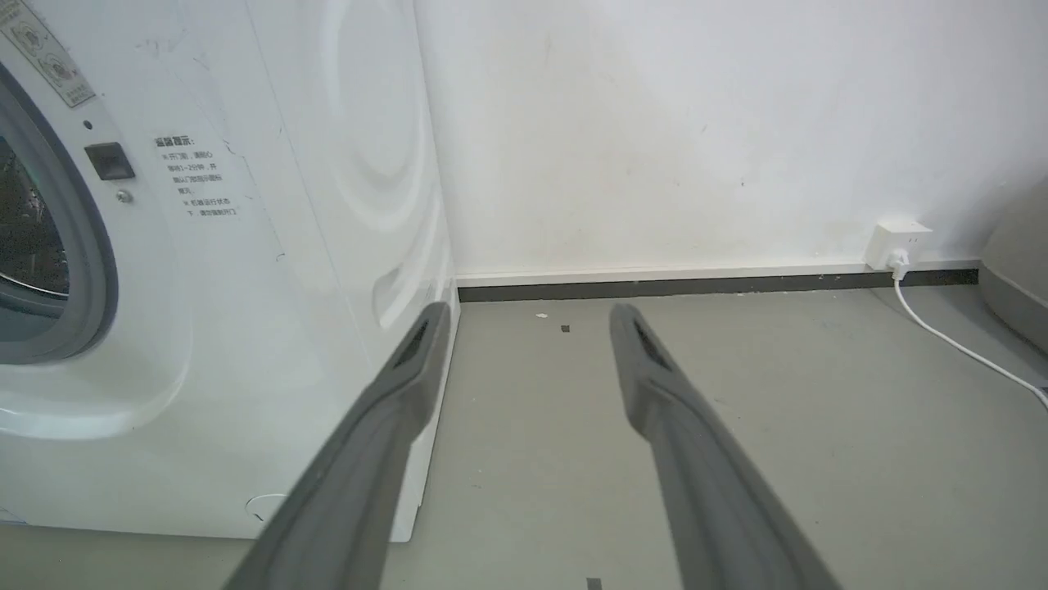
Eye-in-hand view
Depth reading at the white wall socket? 0.769m
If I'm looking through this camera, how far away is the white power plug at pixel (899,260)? 0.780m
